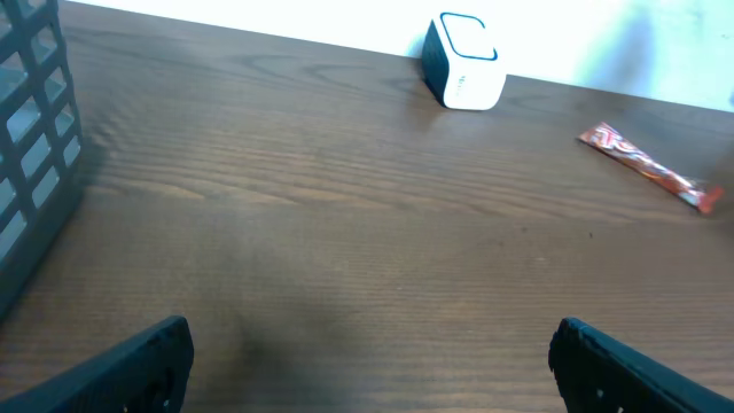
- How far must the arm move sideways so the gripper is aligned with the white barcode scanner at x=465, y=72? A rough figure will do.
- right 12 cm
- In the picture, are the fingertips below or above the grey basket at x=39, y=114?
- below
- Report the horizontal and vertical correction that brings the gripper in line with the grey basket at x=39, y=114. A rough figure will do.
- left 17 cm, then up 3 cm
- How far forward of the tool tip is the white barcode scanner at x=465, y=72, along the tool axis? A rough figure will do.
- around 42 cm
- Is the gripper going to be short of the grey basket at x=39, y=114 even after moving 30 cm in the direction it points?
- no
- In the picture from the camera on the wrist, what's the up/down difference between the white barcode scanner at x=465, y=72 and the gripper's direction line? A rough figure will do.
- up 2 cm
